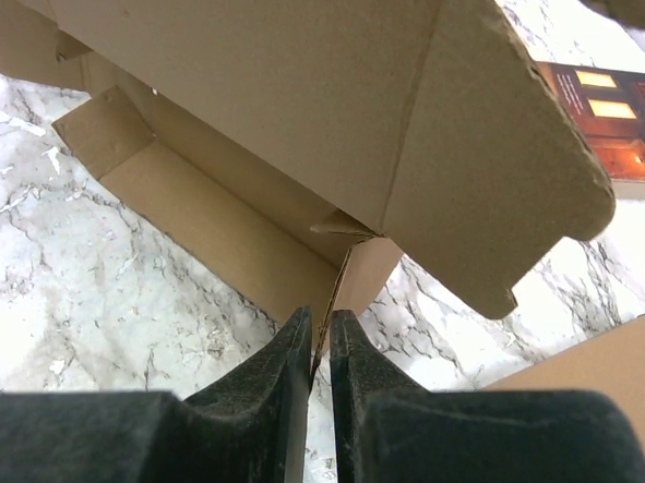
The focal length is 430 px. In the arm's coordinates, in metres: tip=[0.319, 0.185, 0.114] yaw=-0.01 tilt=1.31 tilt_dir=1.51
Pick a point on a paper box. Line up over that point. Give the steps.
Paper box: at (636, 364)
Going straight down, the gripper lands at: (291, 370)
Gap right in the picture ≈ 0.194 m
Gap up in the picture ≈ 0.002 m
Picture right, in the arm's axes = (cos(yaw), sin(yaw)) = (cos(-0.01), sin(-0.01)) = (1.000, -0.010)
Picture up, in the arm's axes = (-sin(yaw), cos(yaw)) = (0.010, 1.000)
Move = gap right · picture right + gap up · picture up = 0.194 · (1.000, -0.010) + 0.002 · (0.010, 1.000) = (0.194, 0.000) m
Goal = tip + move = (0.319, 0.185) + (0.194, 0.000) = (0.513, 0.185) m
Length of the move = √(0.194² + 0.000²) = 0.194 m
Lined up before the move (within 0.02 m)? 0.194 ≥ 0.02, so no
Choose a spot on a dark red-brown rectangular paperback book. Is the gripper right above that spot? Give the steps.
Dark red-brown rectangular paperback book: at (629, 117)
Going straight down, the gripper lands at: (291, 370)
Gap right in the picture ≈ 0.269 m
Gap up in the picture ≈ 0.210 m
Picture right, in the arm's axes = (cos(yaw), sin(yaw)) = (cos(-0.01), sin(-0.01)) = (1.000, -0.010)
Picture up, in the arm's axes = (-sin(yaw), cos(yaw)) = (0.010, 1.000)
Move = gap right · picture right + gap up · picture up = 0.269 · (1.000, -0.010) + 0.210 · (0.010, 1.000) = (0.271, 0.207) m
Goal = tip + move = (0.319, 0.185) + (0.271, 0.207) = (0.590, 0.392) m
Length of the move = √(0.271² + 0.207²) = 0.341 m
Lined up (within 0.02 m)? 0.341 ≥ 0.02, so no
